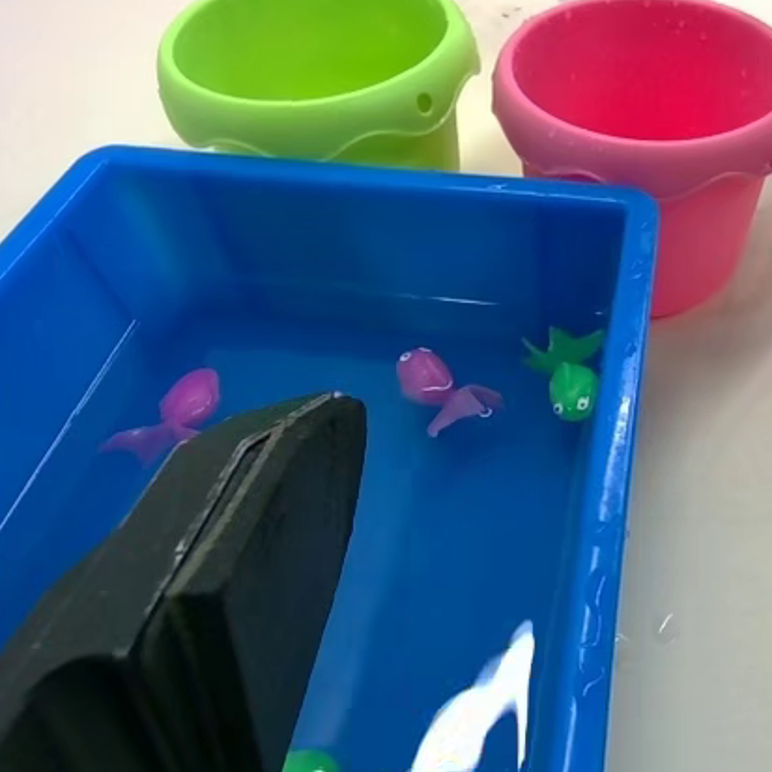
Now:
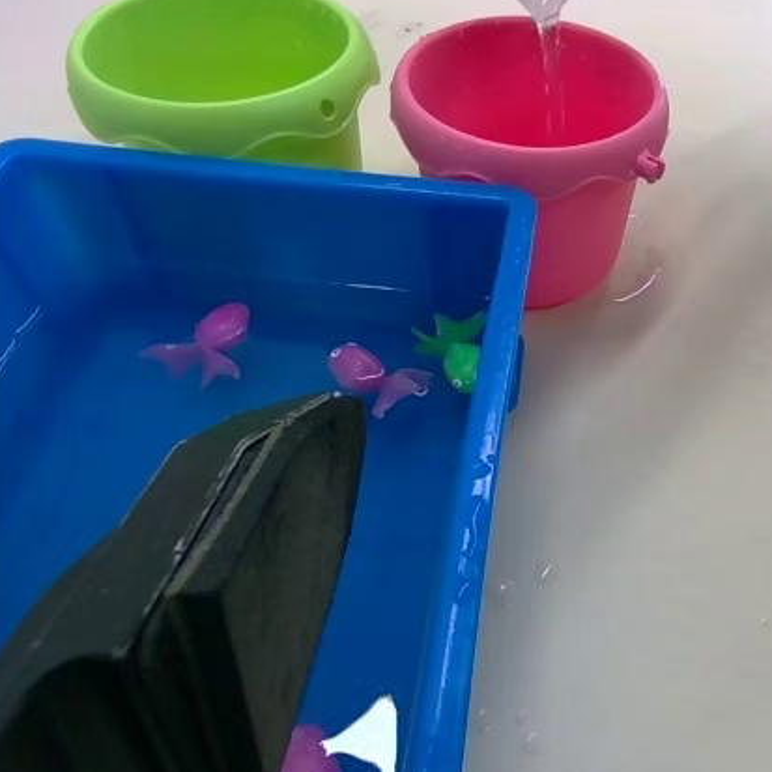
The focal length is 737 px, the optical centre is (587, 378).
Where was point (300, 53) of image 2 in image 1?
[396, 43]
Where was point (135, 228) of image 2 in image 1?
[225, 239]
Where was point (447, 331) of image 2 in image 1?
[561, 347]
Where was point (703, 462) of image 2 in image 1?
out of view
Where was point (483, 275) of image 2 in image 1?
[595, 287]
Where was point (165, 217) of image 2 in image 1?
[255, 226]
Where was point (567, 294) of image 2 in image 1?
[684, 304]
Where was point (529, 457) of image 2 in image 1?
[645, 492]
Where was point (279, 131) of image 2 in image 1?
[373, 130]
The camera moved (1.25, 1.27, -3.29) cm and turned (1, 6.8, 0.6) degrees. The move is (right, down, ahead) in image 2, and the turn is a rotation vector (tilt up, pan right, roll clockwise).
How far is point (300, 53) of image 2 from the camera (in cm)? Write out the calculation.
In image 1: (396, 43)
Lens distortion: small
With the camera's turn undone = (396, 43) rotated by (-1, -6.8, -0.6) degrees = (298, 48)
Parallax in y = 48 - 53 = -5 px, too small to triangulate
Estimated depth ≈ 33.1 cm
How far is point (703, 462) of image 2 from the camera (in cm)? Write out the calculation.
In image 1: out of view, so can't triangulate
Estimated depth ≈ 28.8 cm
